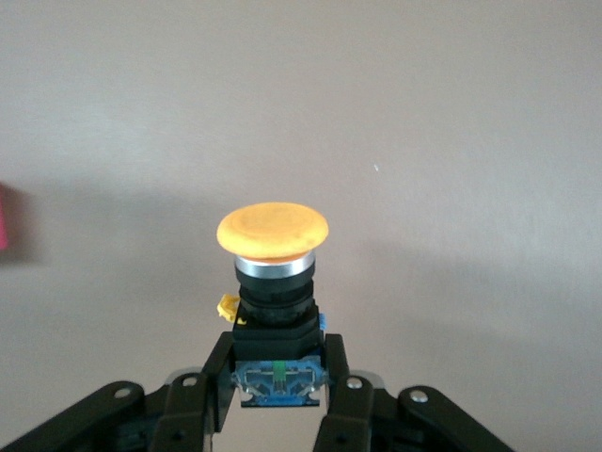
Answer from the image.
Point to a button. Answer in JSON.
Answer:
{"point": [273, 232]}
